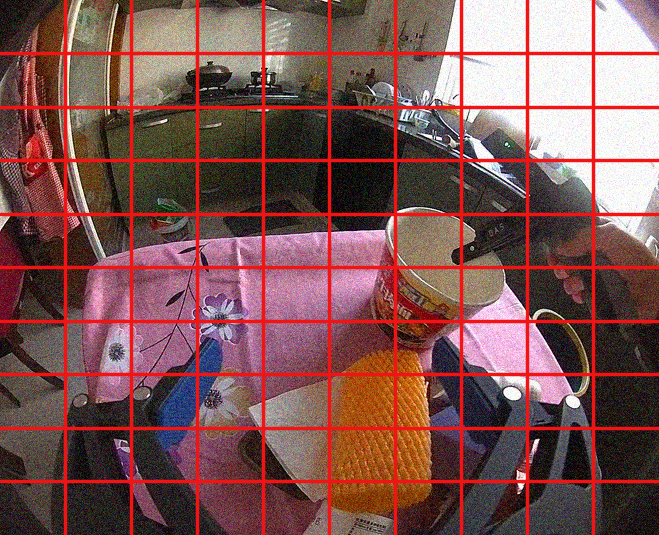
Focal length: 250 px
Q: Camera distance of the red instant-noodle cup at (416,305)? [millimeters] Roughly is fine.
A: ~202 mm
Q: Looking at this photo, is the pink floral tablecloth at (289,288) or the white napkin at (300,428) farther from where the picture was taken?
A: the pink floral tablecloth
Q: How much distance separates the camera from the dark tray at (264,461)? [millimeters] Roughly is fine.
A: ~139 mm
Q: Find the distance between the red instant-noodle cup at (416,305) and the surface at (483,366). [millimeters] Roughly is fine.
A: ~156 mm
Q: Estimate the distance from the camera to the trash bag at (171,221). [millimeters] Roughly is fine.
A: ~1177 mm
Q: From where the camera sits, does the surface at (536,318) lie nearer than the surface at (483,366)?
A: nope
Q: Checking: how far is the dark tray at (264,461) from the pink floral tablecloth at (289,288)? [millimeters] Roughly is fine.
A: ~195 mm
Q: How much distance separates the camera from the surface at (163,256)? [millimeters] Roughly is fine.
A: ~266 mm
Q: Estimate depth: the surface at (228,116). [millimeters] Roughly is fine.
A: ~1222 mm
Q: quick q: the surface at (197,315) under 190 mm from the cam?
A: nope
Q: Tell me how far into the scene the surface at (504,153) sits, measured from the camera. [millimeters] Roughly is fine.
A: ~172 mm
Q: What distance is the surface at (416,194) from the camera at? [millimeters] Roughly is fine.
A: ~999 mm
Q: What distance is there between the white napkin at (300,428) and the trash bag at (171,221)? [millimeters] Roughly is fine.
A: ~1368 mm
